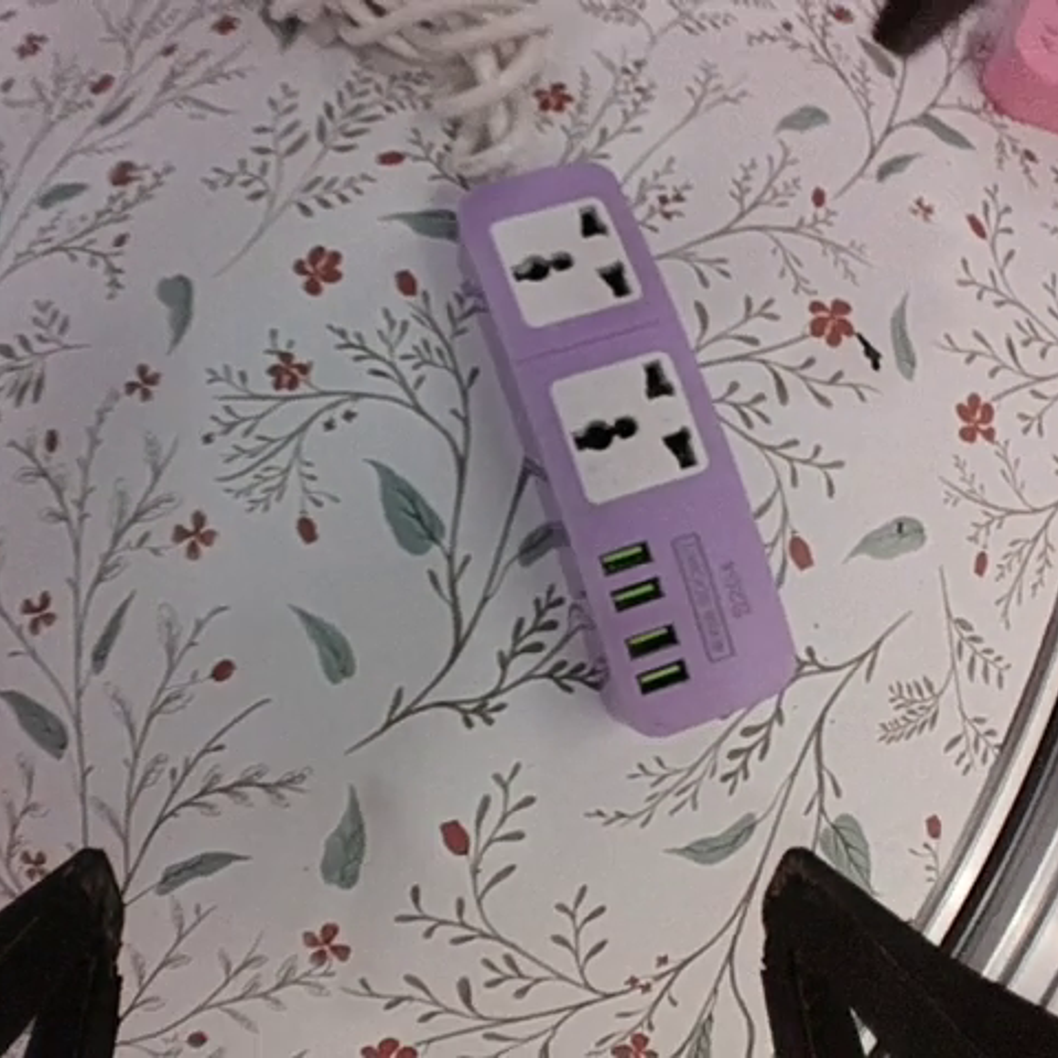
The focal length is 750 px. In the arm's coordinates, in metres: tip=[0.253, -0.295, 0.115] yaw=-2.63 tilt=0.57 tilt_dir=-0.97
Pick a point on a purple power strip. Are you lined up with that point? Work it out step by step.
Purple power strip: pixel (602, 375)
Spot straight below the gripper: (464, 758)
Gap right in the picture ≈ 0.037 m
Gap up in the picture ≈ 0.102 m
Picture right, in the arm's axes = (cos(yaw), sin(yaw)) = (cos(-2.63), sin(-2.63)) = (-0.872, -0.490)
Picture up, in the arm's axes = (-sin(yaw), cos(yaw)) = (0.490, -0.872)
Move = gap right × picture right + gap up × picture up = 0.037 × (-0.872, -0.490) + 0.102 × (0.490, -0.872) = (0.018, -0.107) m
Target = tip + move = (0.253, -0.295) + (0.018, -0.107) = (0.271, -0.402) m
Distance to move = √(0.018² + (-0.107)²) = 0.109 m
Lined up (within 0.02 m)? 0.109 ≥ 0.02, so no
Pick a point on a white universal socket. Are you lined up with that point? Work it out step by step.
White universal socket: pixel (538, 241)
Spot straight below the gripper: (464, 758)
Gap right in the picture ≈ 0.021 m
Gap up in the picture ≈ 0.142 m
Picture right, in the arm's axes = (cos(yaw), sin(yaw)) = (cos(-2.63), sin(-2.63)) = (-0.872, -0.490)
Picture up, in the arm's axes = (-sin(yaw), cos(yaw)) = (0.490, -0.872)
Move = gap right × picture right + gap up × picture up = 0.021 × (-0.872, -0.490) + 0.142 × (0.490, -0.872) = (0.051, -0.134) m
Target = tip + move = (0.253, -0.295) + (0.051, -0.134) = (0.304, -0.429) m
Distance to move = √(0.051² + (-0.134)²) = 0.143 m
Lined up (within 0.02 m)? 0.143 ≥ 0.02, so no
